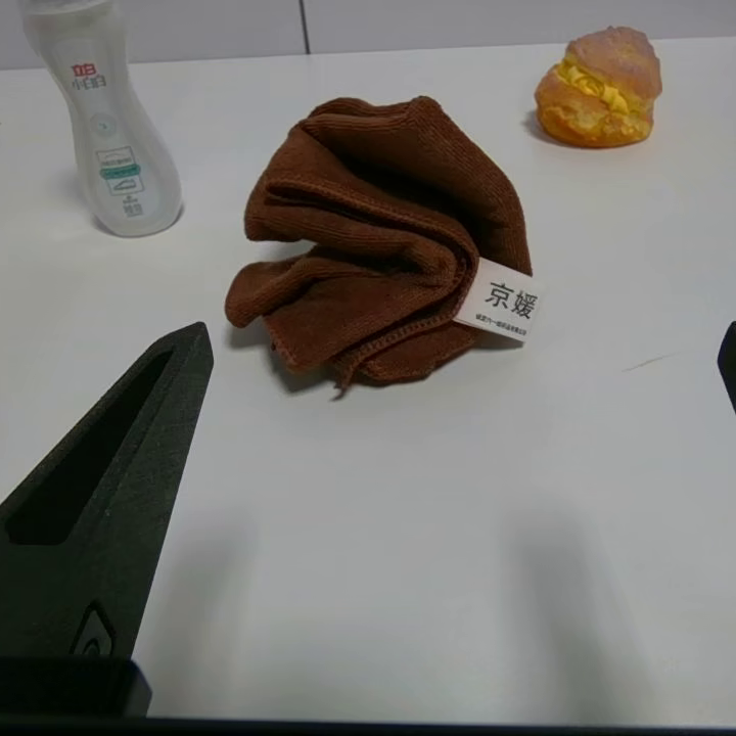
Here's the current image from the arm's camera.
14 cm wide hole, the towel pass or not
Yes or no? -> yes
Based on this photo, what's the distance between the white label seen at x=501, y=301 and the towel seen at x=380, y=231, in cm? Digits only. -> 5.6
